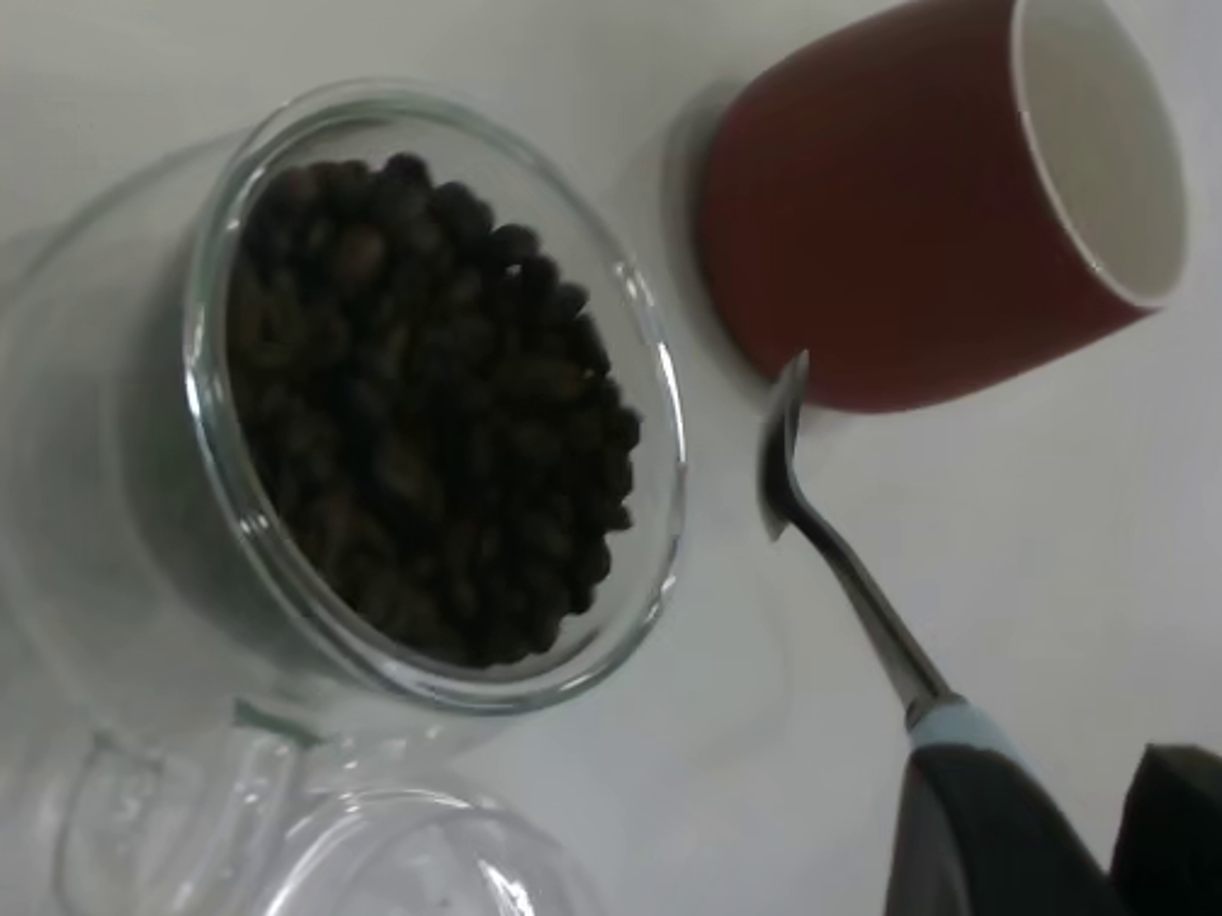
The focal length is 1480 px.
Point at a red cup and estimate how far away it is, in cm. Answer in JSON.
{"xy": [946, 190], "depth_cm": 31.5}
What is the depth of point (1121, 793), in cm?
45.6
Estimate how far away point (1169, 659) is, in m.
0.495
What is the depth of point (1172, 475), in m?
0.526
